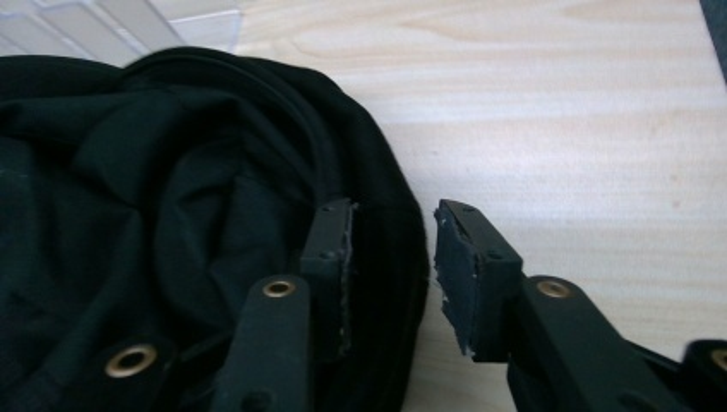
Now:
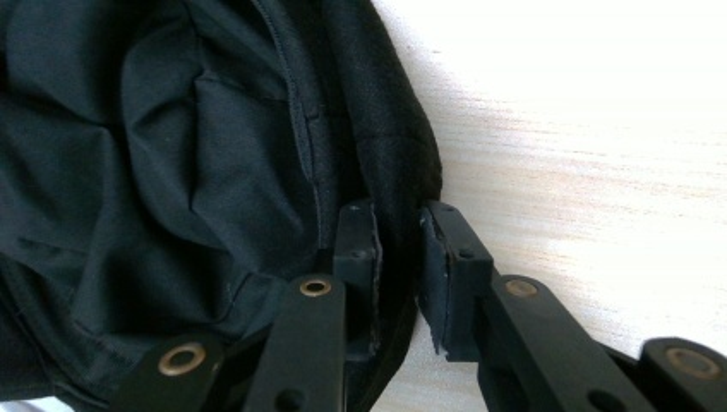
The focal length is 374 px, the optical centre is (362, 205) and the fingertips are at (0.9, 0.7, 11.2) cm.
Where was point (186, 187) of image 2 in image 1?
[206, 253]
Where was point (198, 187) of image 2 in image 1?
[216, 255]
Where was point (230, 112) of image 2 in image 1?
[258, 201]
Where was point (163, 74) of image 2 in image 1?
[210, 169]
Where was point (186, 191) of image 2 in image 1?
[205, 256]
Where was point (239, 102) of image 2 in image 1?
[266, 195]
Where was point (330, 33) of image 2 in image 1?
[351, 148]
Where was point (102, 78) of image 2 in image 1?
[153, 170]
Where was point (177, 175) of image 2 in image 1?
[201, 243]
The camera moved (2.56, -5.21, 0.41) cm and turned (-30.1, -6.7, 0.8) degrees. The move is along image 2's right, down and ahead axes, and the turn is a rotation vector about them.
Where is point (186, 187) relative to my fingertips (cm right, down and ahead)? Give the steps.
Same point in image 1: (206, 253)
Lens distortion: small
With the camera's turn undone = (206, 253) rotated by (30.1, 6.7, -0.8) degrees = (246, 52)
Parallax in y = 52 − 187 = -135 px
Pixels from centre = 52 − 205 = -153 px
Depth = (focal length × move down − pixels from centre × move ahead) / parallax = (374 × (-5.21) − (-153) × 0.41) / (-135) = (-1948.54 − (-62.73)) / (-135) = -1885.81 / (-135) = 14.0 cm
Right of the camera = (x − centre x) × depth / focal length = (186 − 362) × 14.0 / 374 = -6.6 cm
Down from the camera = (y − centre y) × depth / focal length = (187 − 205) × 14.0 / 374 = -0.7 cm
From the fingertips = (right, down, depth) − fingertips = (-6.6, -0.7, 14.0) − (0.9, 0.7, 11.2) = (-7.5, -1.4, 2.8) cm
If I closed now, would that point be between the fingertips? no
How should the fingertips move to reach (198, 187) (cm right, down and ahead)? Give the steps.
Same point in image 1: (216, 255)
Lens distortion: small
With the camera's turn undone = (216, 255) rotated by (30.1, 6.7, -0.8) degrees = (256, 54)
Parallax in y = 54 − 187 = -133 px
Pixels from centre = 54 − 205 = -151 px
Depth = (focal length × move down − pixels from centre × move ahead) / parallax = (374 × (-5.21) − (-151) × 0.41) / (-133) = (-1948.54 − (-61.91)) / (-133) = -1886.63 / (-133) = 14.2 cm
Right of the camera = (x − centre x) × depth / focal length = (198 − 362) × 14.2 / 374 = -6.2 cm
Down from the camera = (y − centre y) × depth / focal length = (187 − 205) × 14.2 / 374 = -0.7 cm
From the fingertips = (right, down, depth) − fingertips = (-6.2, -0.7, 14.2) − (0.9, 0.7, 11.2) = (-7.1, -1.4, 3.0) cm
If I closed now, would that point be between the fingertips? no
